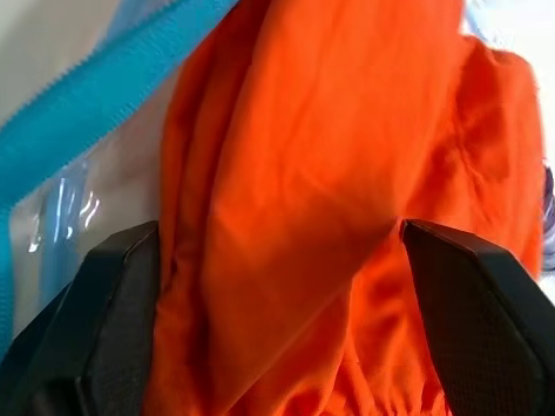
Question: What's the depth to point (x=203, y=204)?
Answer: 0.090 metres

Question: What is the depth value of the orange cloth at (x=334, y=127)?
Answer: 0.100 metres

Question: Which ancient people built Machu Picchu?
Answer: The Inca

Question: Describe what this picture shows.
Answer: A close-up of bunched orange cloth between two dark gripper fingers, with a bright blue strip and some clear, shiny material at the left.

Question: Is point (x=67, y=178) set back farther from the camera than point (x=473, y=134)?
Answer: No

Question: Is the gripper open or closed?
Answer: The gripper is open, with its two dark fingers apart.

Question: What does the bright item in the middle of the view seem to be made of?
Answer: Smooth fabric

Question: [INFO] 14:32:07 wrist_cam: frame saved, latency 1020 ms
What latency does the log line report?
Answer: 1020 ms

